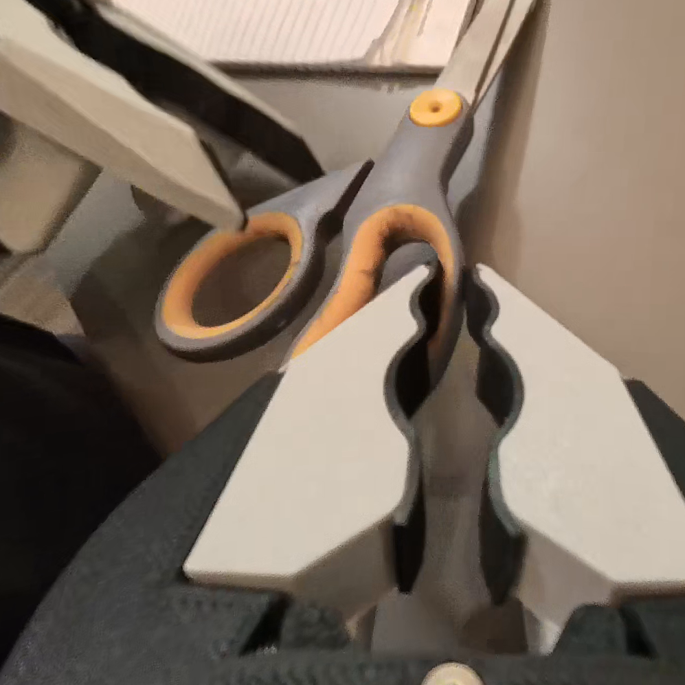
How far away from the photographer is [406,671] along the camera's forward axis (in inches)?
2.09

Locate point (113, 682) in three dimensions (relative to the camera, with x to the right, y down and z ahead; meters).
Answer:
(-0.021, 0.033, 0.062)

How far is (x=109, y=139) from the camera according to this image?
14.6 cm

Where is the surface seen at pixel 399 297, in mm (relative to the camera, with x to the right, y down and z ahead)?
(14, -10, 116)

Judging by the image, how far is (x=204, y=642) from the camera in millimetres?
64

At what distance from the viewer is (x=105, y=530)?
78 mm

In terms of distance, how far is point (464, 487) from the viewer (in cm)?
16.9

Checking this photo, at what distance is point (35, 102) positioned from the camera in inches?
5.75

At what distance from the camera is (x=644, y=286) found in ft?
0.502

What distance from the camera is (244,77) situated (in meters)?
0.264

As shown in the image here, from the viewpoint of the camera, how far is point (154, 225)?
268 mm
